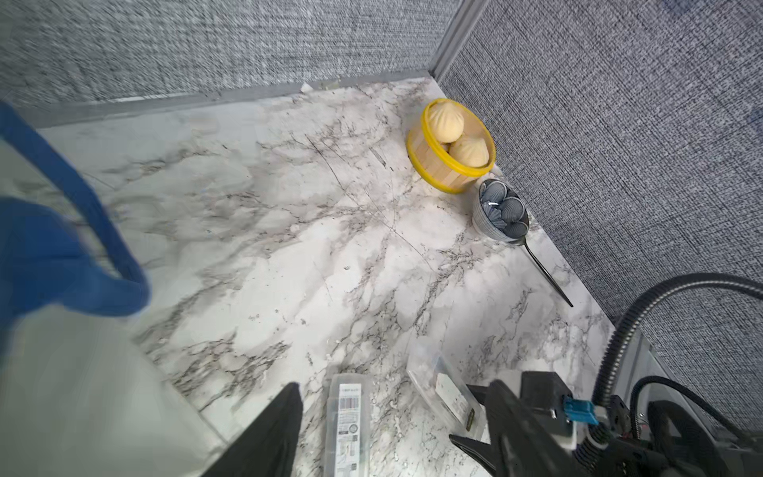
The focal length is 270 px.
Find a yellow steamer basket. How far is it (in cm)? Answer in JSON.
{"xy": [451, 176], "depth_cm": 47.0}
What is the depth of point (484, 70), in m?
0.631
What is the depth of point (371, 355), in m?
0.325
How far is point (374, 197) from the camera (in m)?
0.420
